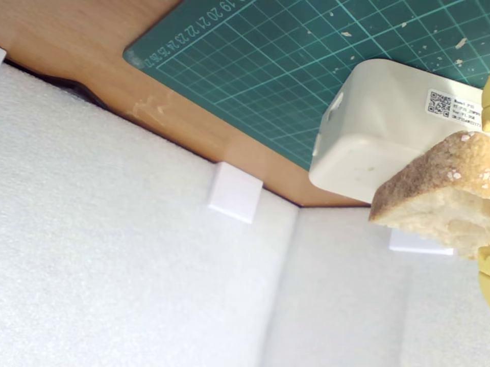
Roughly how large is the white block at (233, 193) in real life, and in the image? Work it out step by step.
Real size ≈ 6.9 cm
Opposite edges: (228, 214), (241, 170)
Size in pixels = √((241 - 228)² + (214 - 170)²) = 46 px
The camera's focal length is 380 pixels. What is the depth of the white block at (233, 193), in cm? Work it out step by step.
Depth = focal length · real size / size in pixels = 380 · 6.9 / 46 = 57.0 cm
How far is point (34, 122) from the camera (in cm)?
40.5
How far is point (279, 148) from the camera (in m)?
0.43
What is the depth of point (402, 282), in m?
0.47
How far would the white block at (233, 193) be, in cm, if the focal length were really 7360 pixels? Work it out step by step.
Depth = focal length · real size / size in pixels = 7360 · 6.9 / 46 = 1104.0 cm
